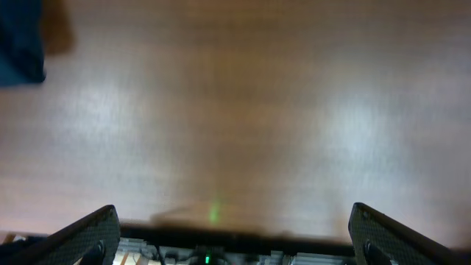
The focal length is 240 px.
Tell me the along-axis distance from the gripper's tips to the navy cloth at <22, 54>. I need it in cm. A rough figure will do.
10 centimetres
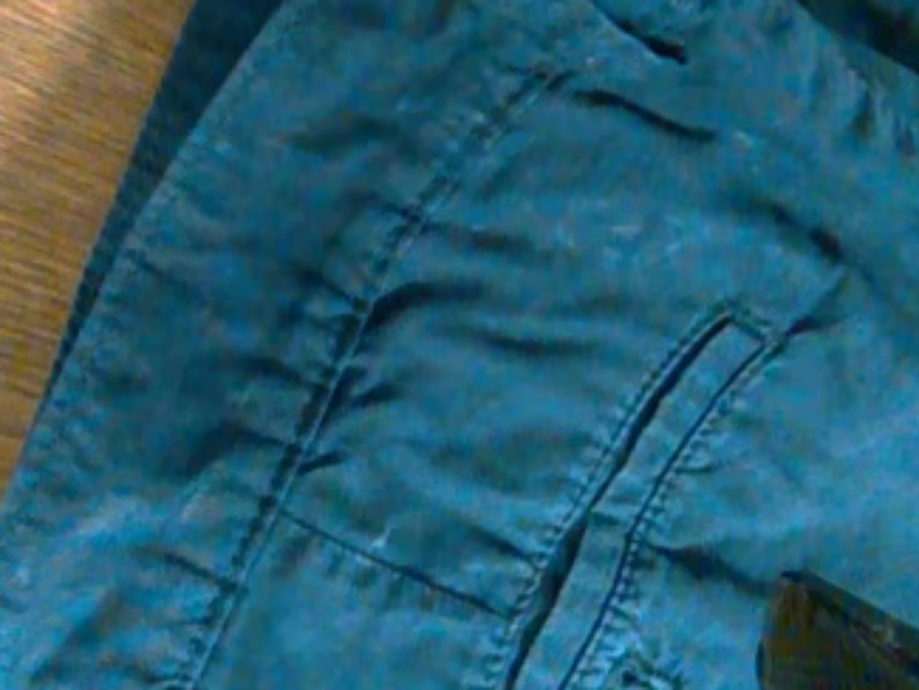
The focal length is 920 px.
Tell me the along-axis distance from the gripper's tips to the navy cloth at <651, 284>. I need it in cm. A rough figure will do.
10 centimetres
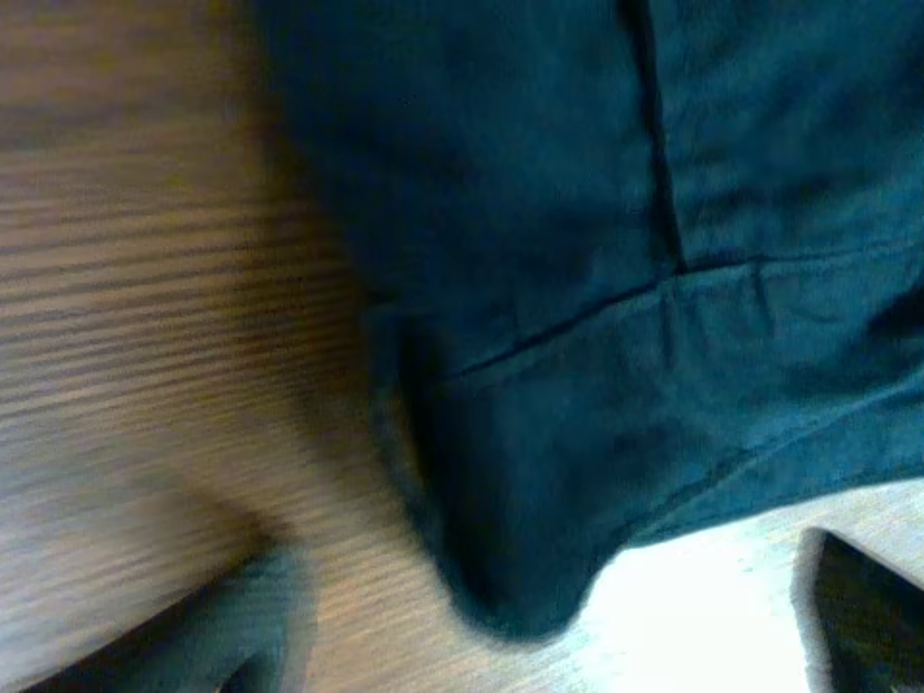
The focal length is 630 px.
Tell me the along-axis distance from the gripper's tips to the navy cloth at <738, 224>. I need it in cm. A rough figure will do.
5 centimetres
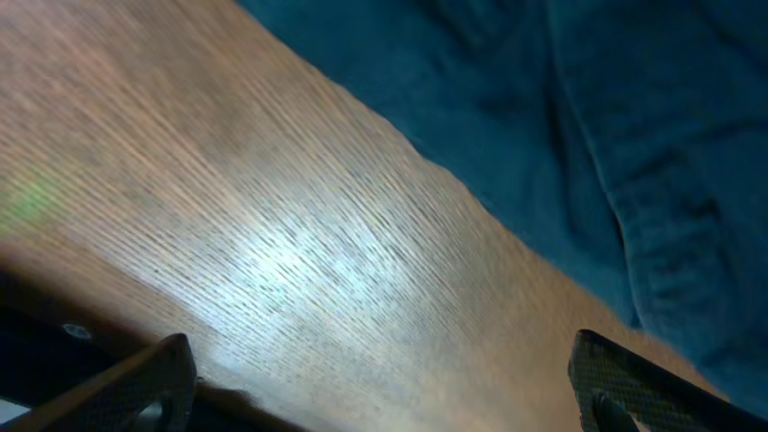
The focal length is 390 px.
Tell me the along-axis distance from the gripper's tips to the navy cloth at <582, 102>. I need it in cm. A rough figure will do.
4 centimetres
